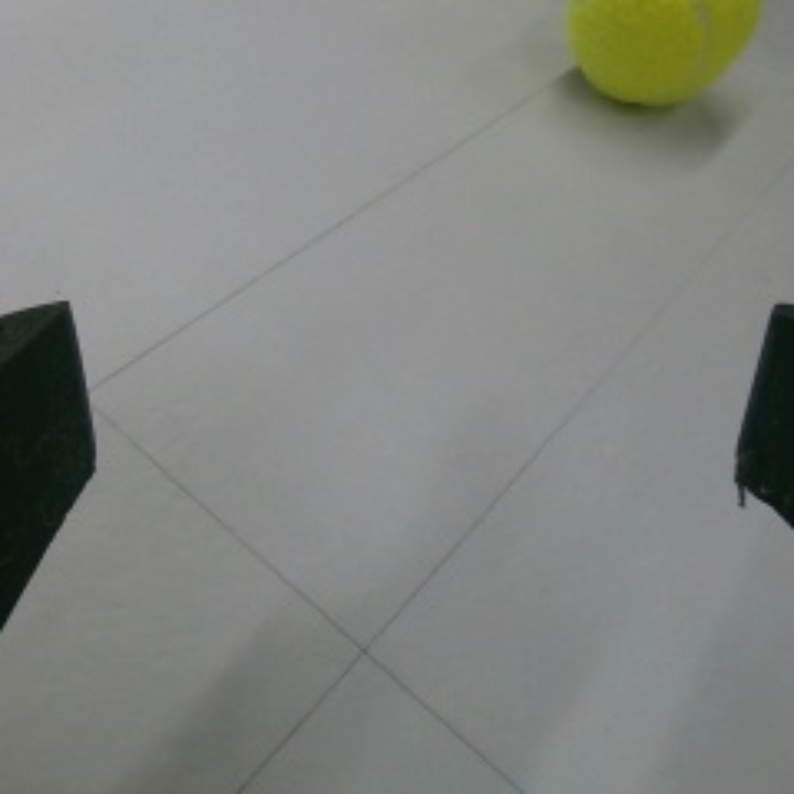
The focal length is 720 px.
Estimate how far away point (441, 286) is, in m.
0.20
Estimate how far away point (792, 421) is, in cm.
8.2
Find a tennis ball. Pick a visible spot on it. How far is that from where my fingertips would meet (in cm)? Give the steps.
Where the fingertips would meet: at (401, 366), depth ~ 10.8 cm
Tennis ball: at (656, 47), depth ~ 24.2 cm
Forward = object depth - fingertip depth = 24.2 - 10.8 = 13.4 cm
Right of the fingertips ~ 9.3 cm
Down from the fingertips ~ -11.4 cm
Straight-line distance = sqrt(forward**2 + right**2 + down**2) = sqrt(13.4**2 + 9.3**2 + (-11.4)**2) = 19.9 cm
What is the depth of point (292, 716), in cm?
12.7
